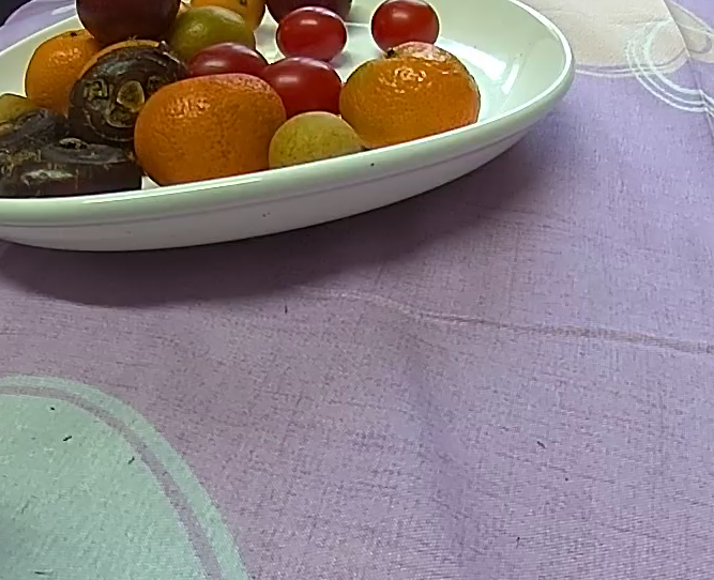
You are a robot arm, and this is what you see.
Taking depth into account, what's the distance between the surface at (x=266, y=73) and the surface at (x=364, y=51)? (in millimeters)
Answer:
96 mm.
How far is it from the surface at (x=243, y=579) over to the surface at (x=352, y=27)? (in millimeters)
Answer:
278 mm.
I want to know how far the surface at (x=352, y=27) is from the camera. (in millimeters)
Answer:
318 mm.
